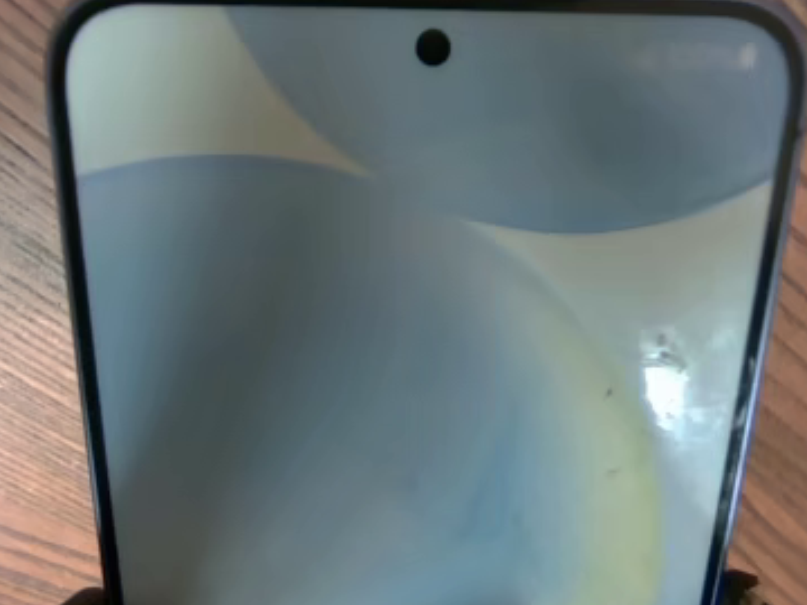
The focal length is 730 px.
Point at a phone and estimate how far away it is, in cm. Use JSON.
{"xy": [424, 198], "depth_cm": 6.7}
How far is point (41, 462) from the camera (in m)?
0.223
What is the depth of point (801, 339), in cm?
20.6
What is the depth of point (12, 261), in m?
0.182
